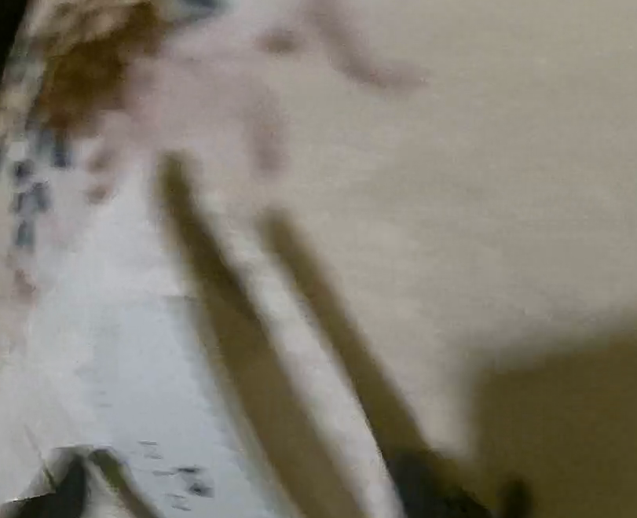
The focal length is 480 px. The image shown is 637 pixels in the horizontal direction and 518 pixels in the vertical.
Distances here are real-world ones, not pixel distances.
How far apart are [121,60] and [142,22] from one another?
0.069 ft

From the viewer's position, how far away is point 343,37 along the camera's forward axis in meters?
0.12

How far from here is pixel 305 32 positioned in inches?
4.86

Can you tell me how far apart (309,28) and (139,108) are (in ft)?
0.28

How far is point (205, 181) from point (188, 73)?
41 millimetres

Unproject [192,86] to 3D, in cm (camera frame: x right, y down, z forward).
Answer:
(-4.1, -6.0, 15.4)

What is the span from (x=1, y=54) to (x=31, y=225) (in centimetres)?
17.9

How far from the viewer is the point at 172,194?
160mm

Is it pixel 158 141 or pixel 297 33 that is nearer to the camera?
pixel 297 33

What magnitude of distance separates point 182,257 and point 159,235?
1.5 centimetres

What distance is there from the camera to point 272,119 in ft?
0.44

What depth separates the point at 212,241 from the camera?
0.15m

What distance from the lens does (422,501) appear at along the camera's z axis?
0.09m

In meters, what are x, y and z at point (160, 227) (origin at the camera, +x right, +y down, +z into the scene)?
(-0.055, -0.012, 0.164)

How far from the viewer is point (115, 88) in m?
0.19

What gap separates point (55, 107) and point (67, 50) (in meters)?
0.03

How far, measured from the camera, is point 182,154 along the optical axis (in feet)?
0.52

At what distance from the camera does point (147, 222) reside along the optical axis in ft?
0.56

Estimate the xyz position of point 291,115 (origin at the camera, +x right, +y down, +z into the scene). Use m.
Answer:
(-0.007, -0.040, 0.129)
